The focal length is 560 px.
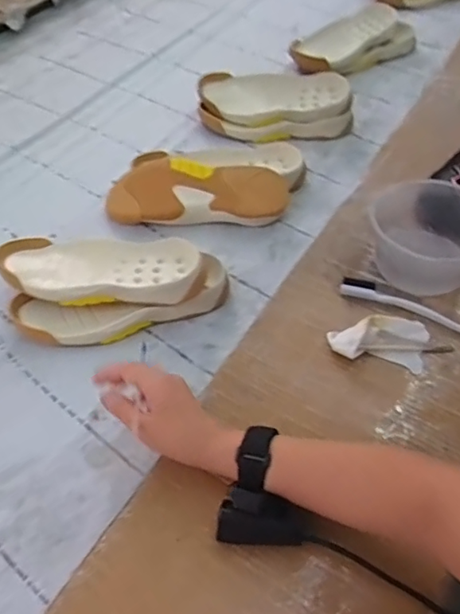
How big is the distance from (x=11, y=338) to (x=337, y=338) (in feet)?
1.226

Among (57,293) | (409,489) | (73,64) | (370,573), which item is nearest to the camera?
(409,489)

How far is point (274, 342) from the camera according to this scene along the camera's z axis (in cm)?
60.0

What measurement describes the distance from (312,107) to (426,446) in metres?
0.611

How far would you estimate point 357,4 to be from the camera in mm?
1278

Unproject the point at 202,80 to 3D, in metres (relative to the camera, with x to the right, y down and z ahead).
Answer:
(-0.047, -0.388, 0.964)

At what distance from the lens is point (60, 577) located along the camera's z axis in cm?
47.8

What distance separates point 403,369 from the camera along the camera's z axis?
57.5cm

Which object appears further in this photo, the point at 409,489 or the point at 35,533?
the point at 35,533

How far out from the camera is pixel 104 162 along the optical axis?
34.29 inches

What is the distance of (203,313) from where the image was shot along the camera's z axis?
676 millimetres

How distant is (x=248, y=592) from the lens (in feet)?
1.440

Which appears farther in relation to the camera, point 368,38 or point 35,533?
point 368,38

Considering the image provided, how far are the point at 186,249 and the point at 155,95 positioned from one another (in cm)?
49.0

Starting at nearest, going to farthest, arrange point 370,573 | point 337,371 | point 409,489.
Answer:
point 409,489
point 370,573
point 337,371

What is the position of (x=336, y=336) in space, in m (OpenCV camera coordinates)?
(0.112, 0.031, 0.589)

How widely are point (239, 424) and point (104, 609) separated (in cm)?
19.4

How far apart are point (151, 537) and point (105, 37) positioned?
1.053 metres

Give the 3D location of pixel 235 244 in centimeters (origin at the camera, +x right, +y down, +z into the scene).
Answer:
(0.7, -8.5, 75.9)

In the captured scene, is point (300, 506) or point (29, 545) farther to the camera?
point (29, 545)

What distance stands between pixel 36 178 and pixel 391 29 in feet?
2.485

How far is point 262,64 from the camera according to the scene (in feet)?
3.652

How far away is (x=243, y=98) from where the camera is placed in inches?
37.65
